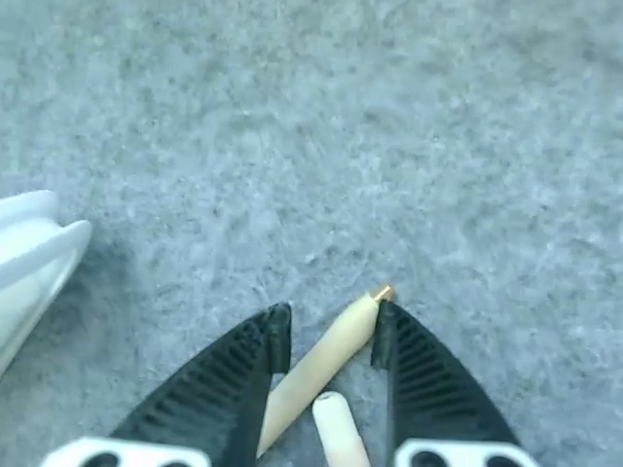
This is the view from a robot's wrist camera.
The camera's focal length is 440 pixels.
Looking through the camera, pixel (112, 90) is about 16.4 cm away.
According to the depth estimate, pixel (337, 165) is 13.5 cm from the camera.
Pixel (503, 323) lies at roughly 12.3 cm from the camera.
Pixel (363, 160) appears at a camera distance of 13.3 cm.
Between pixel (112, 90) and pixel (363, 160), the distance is 10.1 cm.
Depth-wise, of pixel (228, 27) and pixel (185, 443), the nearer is pixel (185, 443).
